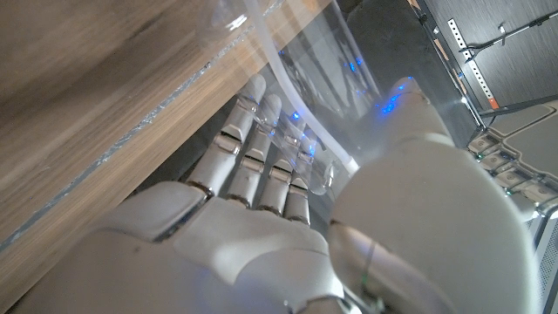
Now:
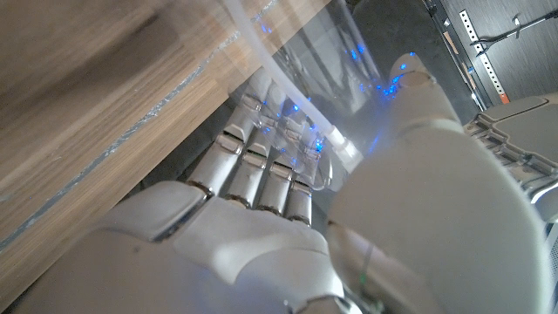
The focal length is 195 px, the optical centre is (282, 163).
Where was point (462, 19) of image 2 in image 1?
[450, 27]
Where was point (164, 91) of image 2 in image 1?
[159, 97]
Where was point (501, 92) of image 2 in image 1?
[490, 96]
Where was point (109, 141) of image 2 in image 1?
[101, 150]
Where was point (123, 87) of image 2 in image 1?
[116, 94]
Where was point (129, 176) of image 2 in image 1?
[122, 185]
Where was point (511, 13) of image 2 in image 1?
[496, 21]
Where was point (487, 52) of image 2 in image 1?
[475, 59]
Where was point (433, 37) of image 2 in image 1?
[424, 44]
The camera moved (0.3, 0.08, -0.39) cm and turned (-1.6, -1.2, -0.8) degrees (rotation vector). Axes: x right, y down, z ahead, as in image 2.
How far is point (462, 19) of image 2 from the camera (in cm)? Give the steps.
Same point in image 1: (450, 27)
Lens distortion: small, but non-square pixels can throw off triangulation
Depth by eye ≈ 172.5 cm
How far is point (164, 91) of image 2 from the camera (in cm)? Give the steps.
Same point in image 1: (159, 97)
Lens distortion: small
Without the rotation = (159, 97) rotated by (1.6, 1.2, 0.8) degrees = (164, 90)
Parallax in y = 90 − 91 = -1 px, too small to triangulate
Depth by eye ≈ 22.2 cm
